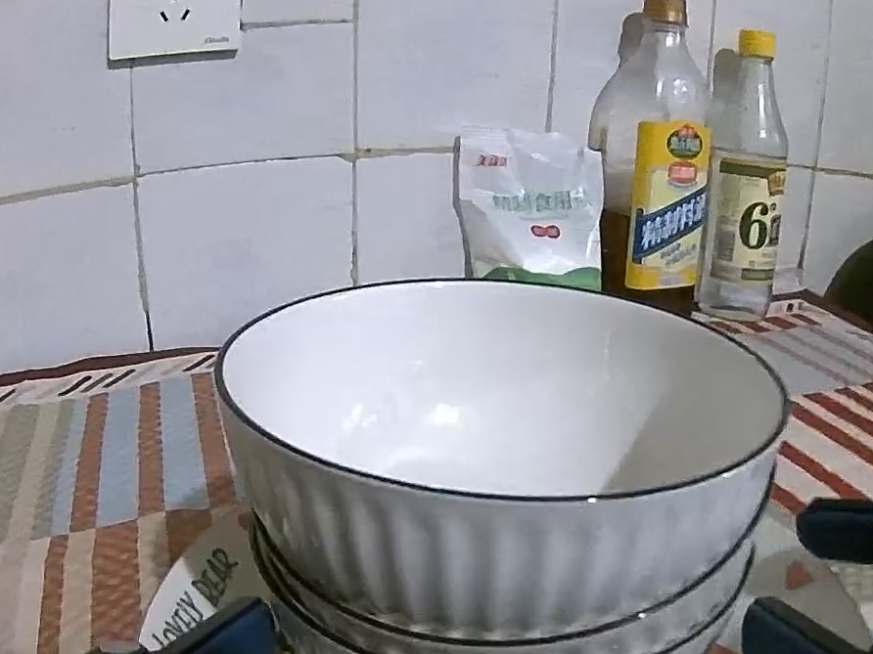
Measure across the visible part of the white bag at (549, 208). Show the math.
Real size ≈ 10.8 cm
Endpoints: (457, 207), (601, 210)
Apparent size = √((601 - 457)² + (210 - 207)²) = 144 px
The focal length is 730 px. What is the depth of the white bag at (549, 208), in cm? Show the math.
Distance from the camera = focal length × real size / apparent size = 730 × 10.8 / 144 = 54.8 cm
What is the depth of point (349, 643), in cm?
12.3
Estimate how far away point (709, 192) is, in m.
0.569
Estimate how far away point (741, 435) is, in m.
0.160
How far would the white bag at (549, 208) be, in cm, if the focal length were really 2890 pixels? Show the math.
Distance from the camera = focal length × real size / apparent size = 2890 × 10.8 / 144 = 216.8 cm
